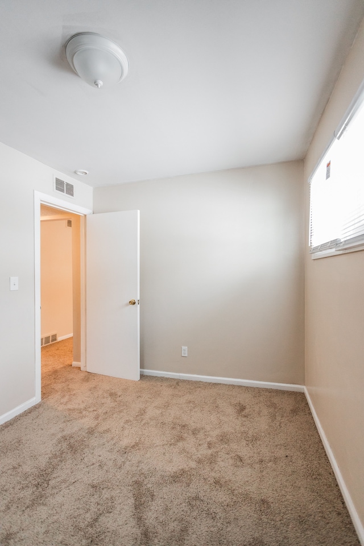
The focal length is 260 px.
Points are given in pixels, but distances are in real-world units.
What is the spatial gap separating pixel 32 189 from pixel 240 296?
2423 mm

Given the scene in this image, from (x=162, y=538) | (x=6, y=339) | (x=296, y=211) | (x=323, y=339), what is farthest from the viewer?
(x=296, y=211)

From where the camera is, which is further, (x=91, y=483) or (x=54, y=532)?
(x=91, y=483)

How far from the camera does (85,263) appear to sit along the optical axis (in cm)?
343

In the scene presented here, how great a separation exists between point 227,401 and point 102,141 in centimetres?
269

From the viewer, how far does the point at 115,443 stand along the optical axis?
1.97m

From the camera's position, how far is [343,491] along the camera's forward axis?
1455 mm

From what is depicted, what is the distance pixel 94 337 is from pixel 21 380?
971mm

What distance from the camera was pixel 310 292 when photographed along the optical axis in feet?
8.12

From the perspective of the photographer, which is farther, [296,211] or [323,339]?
[296,211]

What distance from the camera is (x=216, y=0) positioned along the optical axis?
111cm

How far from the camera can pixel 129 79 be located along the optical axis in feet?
5.06

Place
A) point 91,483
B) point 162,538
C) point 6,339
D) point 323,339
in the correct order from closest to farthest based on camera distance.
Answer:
point 162,538
point 91,483
point 323,339
point 6,339

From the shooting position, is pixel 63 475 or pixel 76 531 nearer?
pixel 76 531

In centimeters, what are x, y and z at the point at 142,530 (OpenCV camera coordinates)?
(-20, 128, 131)

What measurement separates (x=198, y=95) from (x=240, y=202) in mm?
1398

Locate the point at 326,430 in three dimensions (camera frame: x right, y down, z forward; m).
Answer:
(1.02, 1.11, 1.86)

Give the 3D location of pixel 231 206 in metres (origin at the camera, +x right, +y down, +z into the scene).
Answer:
(0.56, -0.75, 2.98)

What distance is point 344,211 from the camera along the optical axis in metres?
1.50

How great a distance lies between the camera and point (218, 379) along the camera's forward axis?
3.05 meters

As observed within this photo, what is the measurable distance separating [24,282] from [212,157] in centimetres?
222

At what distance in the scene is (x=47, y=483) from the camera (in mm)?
1615

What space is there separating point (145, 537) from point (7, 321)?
195cm
